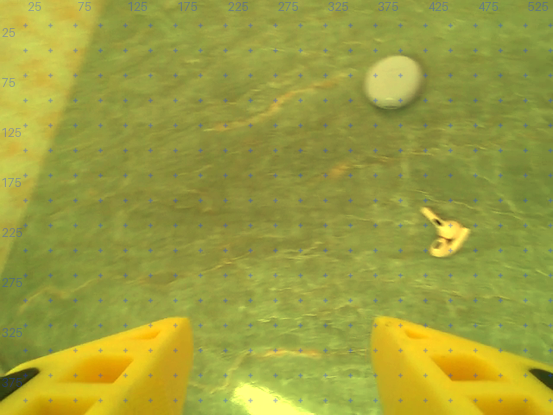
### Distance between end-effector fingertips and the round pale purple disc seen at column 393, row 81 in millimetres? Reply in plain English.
Straight-line range from the fingertips to the round pale purple disc seen at column 393, row 81: 273 millimetres.

